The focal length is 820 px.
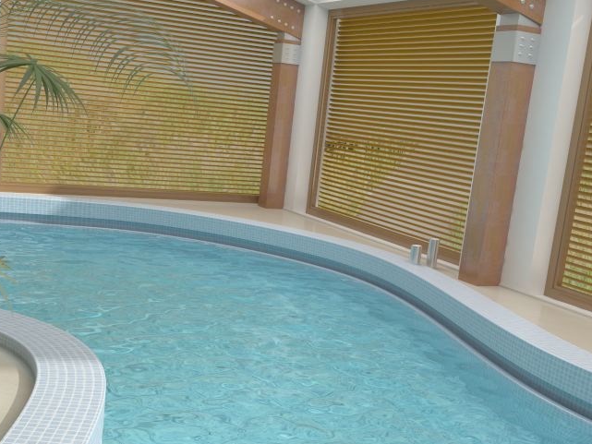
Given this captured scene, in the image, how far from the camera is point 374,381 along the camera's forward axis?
573 centimetres

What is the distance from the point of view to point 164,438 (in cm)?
436

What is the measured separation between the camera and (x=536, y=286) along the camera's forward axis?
320 inches

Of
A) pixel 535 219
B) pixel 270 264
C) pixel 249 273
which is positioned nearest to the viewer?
pixel 535 219

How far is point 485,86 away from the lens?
9450 mm

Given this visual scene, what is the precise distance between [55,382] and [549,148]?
5.49 meters

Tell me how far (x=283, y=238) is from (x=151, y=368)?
186 inches

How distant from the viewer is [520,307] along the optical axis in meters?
7.49

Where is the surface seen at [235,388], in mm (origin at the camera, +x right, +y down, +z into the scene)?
(-396, 1081, 5267)

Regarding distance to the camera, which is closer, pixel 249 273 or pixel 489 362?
pixel 489 362

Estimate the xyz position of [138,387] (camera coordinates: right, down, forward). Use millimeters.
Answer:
(-995, 1042, 5072)

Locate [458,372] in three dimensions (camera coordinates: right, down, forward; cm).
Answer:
(122, 113, 618)

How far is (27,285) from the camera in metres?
7.30

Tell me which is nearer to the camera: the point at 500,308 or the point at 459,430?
the point at 459,430

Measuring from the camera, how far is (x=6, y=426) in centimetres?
365

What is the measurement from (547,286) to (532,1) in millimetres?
2726

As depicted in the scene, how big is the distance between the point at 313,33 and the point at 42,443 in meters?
9.62

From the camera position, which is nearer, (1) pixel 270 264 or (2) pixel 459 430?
(2) pixel 459 430

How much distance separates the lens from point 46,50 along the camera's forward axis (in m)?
11.5

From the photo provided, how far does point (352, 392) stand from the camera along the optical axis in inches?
214

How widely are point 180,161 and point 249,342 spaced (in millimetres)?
12560

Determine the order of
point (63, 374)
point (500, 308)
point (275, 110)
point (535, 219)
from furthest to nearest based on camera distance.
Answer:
point (275, 110) > point (535, 219) > point (500, 308) > point (63, 374)

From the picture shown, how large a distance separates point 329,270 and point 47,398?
19.5 ft
